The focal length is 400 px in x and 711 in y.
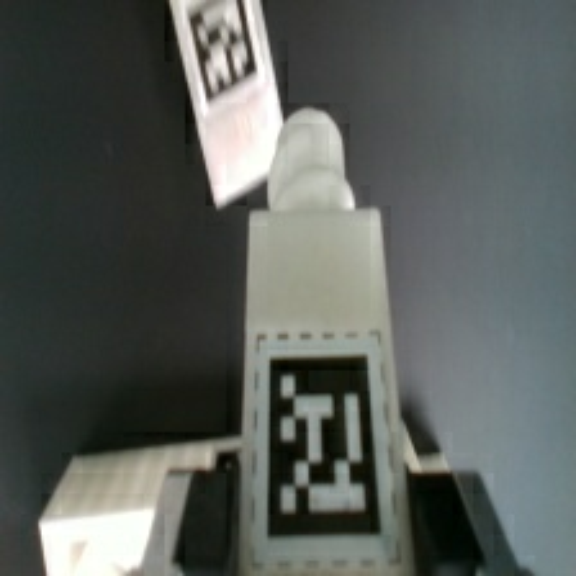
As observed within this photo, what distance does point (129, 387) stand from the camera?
7.66 inches

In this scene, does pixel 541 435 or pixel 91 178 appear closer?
pixel 91 178

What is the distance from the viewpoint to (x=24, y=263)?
0.607ft

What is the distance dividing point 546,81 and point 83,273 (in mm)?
215

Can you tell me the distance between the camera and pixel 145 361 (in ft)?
0.633

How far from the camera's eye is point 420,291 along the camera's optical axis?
19.3cm

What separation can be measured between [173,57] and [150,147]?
24 mm

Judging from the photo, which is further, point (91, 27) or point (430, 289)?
point (430, 289)

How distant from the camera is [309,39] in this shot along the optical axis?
177 mm

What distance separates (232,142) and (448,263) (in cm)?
10.7

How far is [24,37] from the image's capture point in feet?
0.566

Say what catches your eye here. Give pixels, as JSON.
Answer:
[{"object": "held leg", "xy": [315, 335]}]

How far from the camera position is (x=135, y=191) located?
0.182m

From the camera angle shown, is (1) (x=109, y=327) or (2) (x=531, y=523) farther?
(2) (x=531, y=523)

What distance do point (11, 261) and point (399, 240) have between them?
0.178 metres

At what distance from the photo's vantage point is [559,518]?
21.3 centimetres

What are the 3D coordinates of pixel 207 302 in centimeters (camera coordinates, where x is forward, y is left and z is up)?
(19.0, 4.0, -0.5)

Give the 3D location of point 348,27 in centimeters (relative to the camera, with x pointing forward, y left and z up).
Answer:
(17.7, -2.4, 6.3)
